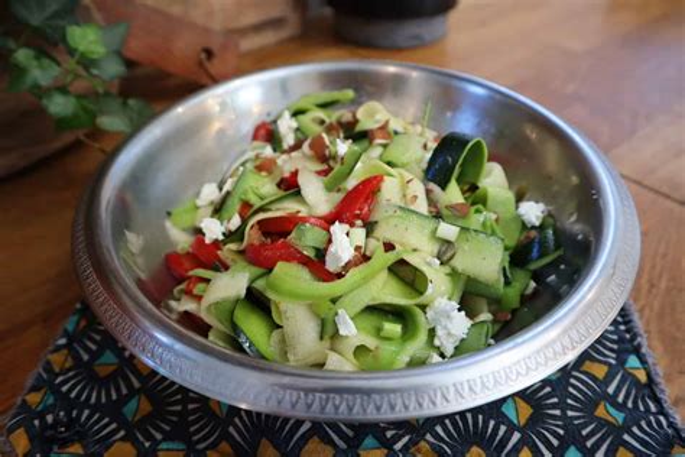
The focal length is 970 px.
closer to camera (the feta cheese crumble near (447,324) vs the green leaf near (122,113)) = feta cheese crumble
measured depth of the red pepper piece near (285,255) (centimetres) = 50.5
true distance the red pepper piece near (285,255) to the feta cheese crumble near (447,324) (centimetres) = 9.1
the zucchini salad near (357,243) distance from lens (centimetres) = 50.8
measured depth of pixel (57,350) (centimetres) = 53.9
lens-to-pixel (171,363) distance (centimetres) = 44.1
pixel (257,16) depth value (centimetres) = 87.3
